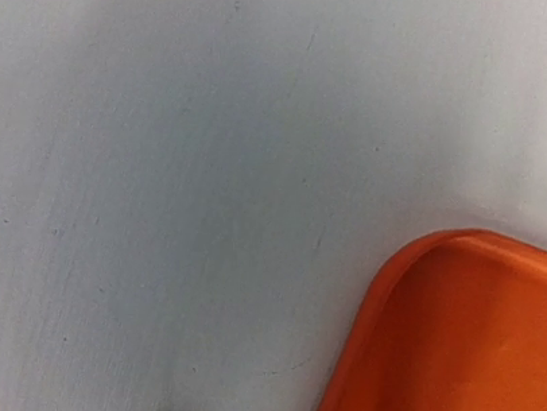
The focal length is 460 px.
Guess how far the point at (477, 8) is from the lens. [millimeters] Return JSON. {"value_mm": 106}
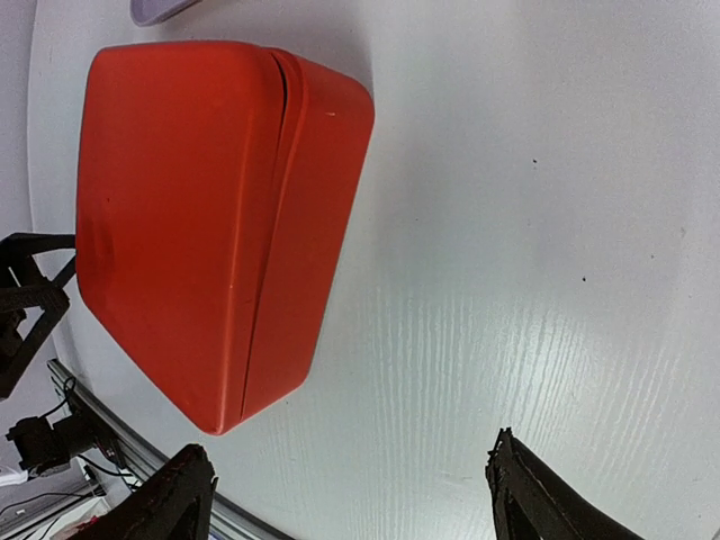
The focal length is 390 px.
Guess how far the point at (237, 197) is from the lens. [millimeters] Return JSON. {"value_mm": 126}
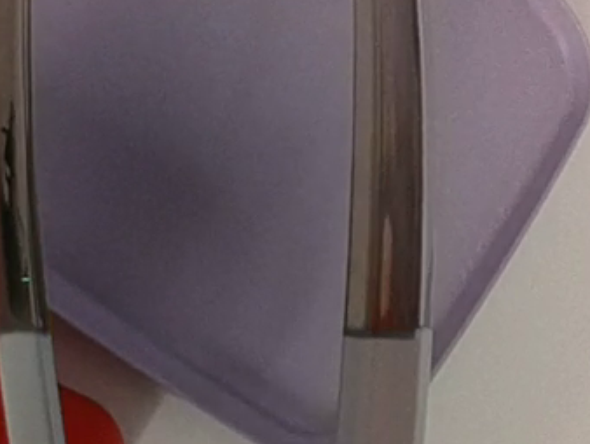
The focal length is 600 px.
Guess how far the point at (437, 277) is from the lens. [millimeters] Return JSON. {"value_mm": 234}
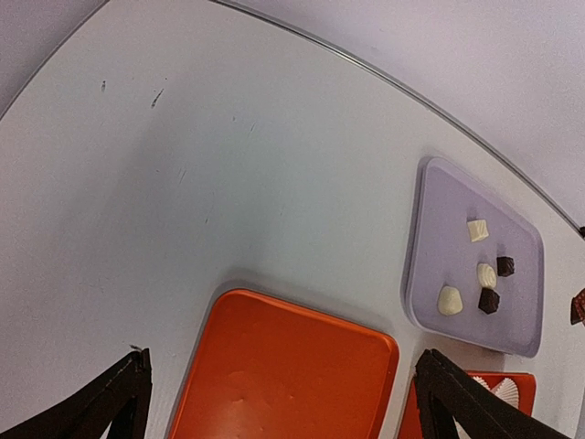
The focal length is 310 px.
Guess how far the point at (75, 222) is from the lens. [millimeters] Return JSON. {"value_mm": 225}
